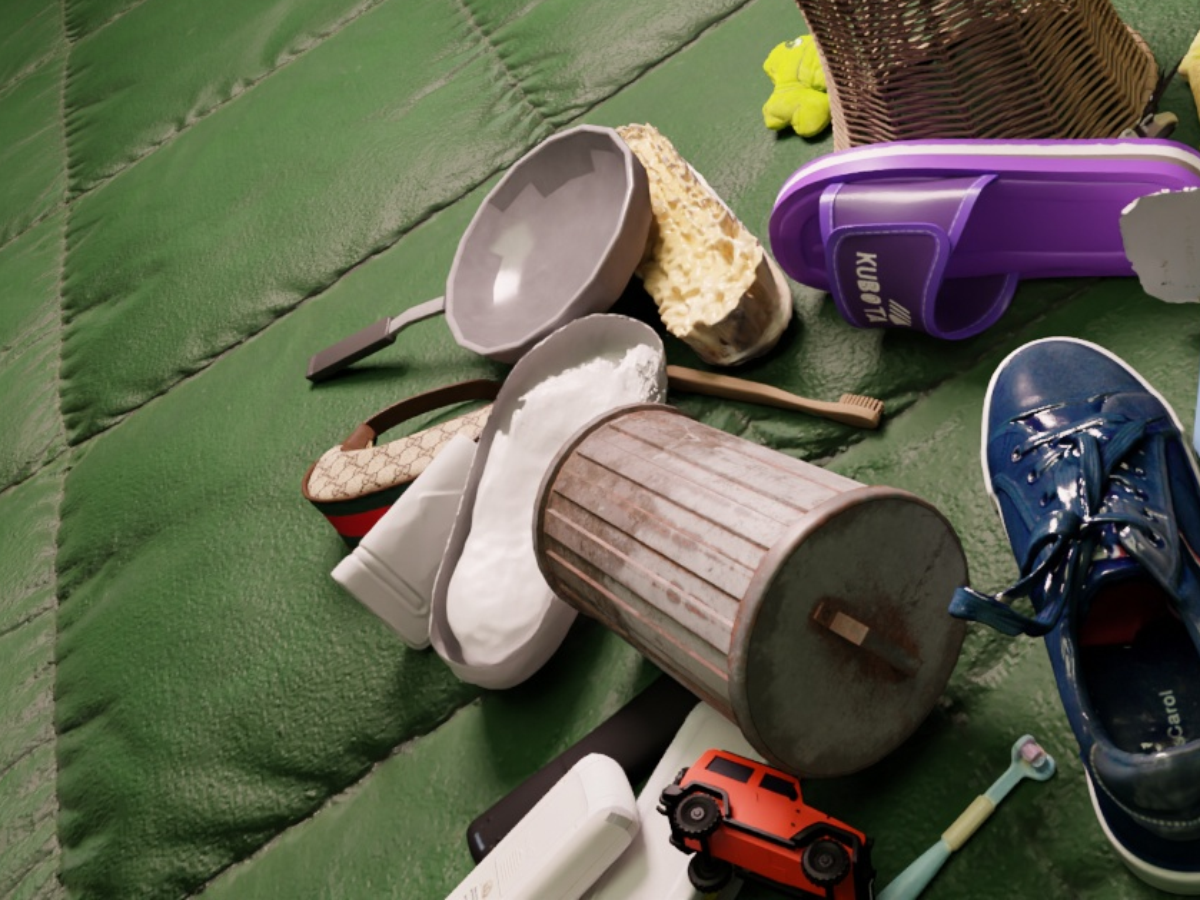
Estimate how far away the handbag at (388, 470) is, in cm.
87.5
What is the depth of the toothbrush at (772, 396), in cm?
80.7
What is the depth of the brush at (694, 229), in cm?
91.1
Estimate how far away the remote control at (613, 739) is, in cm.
67.7
